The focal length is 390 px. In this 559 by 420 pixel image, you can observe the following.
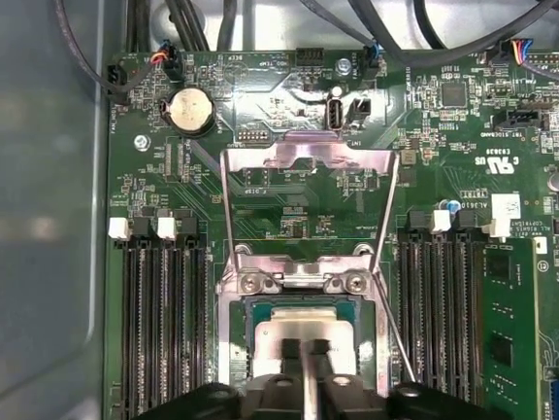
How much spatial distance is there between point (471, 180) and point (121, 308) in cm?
17.0

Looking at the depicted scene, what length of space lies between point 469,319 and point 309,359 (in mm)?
75

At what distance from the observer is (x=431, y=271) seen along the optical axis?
171 millimetres

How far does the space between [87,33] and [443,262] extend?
0.609ft

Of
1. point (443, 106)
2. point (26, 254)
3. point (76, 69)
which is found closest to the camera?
point (26, 254)

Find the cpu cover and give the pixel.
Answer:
[310,155]

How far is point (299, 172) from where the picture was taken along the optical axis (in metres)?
0.178

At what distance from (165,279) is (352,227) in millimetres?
88

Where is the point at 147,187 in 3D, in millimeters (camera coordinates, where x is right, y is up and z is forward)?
(-61, 11, 178)

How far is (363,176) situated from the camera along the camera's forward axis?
17.3 centimetres

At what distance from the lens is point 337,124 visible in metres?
0.166

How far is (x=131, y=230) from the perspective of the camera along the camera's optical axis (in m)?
0.165

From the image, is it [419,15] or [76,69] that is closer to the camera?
[76,69]

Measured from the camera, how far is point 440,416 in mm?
92

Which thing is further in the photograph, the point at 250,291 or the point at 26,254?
the point at 250,291

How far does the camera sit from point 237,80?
0.593ft

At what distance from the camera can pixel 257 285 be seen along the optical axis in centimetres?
16.9

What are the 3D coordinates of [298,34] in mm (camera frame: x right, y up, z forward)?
(10, 89, 195)

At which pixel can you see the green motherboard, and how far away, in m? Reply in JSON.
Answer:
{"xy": [421, 144], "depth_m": 0.178}
